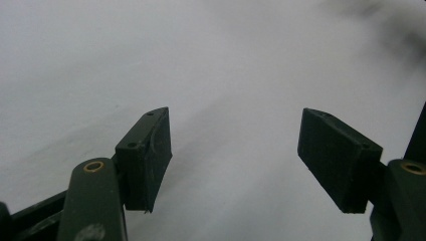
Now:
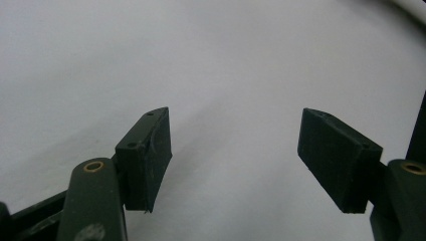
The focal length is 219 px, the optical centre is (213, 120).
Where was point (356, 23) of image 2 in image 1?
[365, 22]
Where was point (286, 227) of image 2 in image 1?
[289, 199]
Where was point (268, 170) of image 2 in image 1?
[274, 147]
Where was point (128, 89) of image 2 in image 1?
[146, 63]
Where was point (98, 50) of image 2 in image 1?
[121, 27]
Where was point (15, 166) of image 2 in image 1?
[45, 120]
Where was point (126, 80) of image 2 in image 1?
[145, 55]
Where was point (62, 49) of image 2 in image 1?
[89, 23]
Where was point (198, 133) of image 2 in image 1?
[210, 107]
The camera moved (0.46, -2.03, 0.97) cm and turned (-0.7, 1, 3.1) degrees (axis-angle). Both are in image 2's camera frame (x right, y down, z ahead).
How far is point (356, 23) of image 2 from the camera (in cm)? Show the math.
In image 1: (365, 22)
Lens distortion: small
With the camera's turn undone = (365, 22) rotated by (0.7, -1, -3.1) degrees = (355, 12)
Parallax in y = 12 − 23 = -11 px
Pixels from centre = 12 − 120 = -108 px
Depth = (focal length × move down − pixels from centre × move ahead) / parallax = (219 × (-2.03) − (-108) × 0.97) / (-11) = (-444.57 − (-104.76)) / (-11) = -339.81 / (-11) = 30.9 cm
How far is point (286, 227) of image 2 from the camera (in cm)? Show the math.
In image 1: (289, 199)
Lens distortion: small
With the camera's turn undone = (289, 199) rotated by (0.7, -1, -3.1) degrees = (288, 191)
Parallax in y = 191 − 227 = -36 px
Pixels from centre = 191 − 120 = 71 px
Depth = (focal length × move down − pixels from centre × move ahead) / parallax = (219 × (-2.03) − 71 × 0.97) / (-36) = (-444.57 − 68.87) / (-36) = -513.44 / (-36) = 14.3 cm
